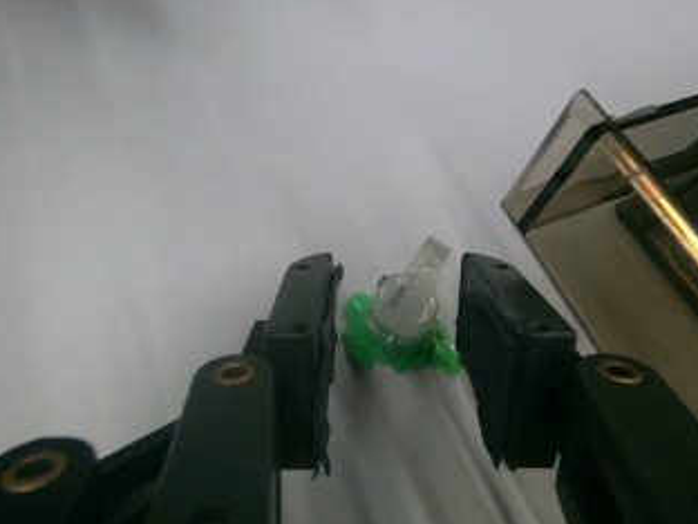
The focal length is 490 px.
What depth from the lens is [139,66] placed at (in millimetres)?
143

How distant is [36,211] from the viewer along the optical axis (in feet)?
0.375

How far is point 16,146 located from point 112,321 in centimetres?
5.5

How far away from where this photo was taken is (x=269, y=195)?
0.129m

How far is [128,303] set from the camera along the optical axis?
0.108 meters

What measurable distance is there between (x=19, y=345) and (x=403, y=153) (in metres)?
0.107

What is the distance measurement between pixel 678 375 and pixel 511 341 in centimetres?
8.6

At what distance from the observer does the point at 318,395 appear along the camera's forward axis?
73 millimetres

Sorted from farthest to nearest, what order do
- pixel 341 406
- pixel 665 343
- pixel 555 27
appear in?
pixel 555 27
pixel 665 343
pixel 341 406

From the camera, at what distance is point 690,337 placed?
130mm

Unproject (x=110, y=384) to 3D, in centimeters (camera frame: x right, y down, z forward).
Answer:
(-4.8, 2.5, 9.9)

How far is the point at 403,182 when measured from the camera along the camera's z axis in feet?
0.457

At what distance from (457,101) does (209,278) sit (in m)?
0.101

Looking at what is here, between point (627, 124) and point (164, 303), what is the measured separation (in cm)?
9.6

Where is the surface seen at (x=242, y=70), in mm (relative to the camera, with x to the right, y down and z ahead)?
(-33, -59, 150)

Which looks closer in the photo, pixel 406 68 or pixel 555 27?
pixel 406 68

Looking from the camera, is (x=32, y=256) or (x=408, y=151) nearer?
(x=32, y=256)

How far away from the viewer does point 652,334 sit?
0.421 feet

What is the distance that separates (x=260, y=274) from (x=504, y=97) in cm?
10.8

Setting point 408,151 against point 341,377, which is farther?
point 408,151

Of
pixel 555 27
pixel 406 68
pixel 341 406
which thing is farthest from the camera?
pixel 555 27

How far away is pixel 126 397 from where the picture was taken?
0.098m

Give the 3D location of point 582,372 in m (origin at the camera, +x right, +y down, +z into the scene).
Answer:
(0.030, 0.014, 0.063)
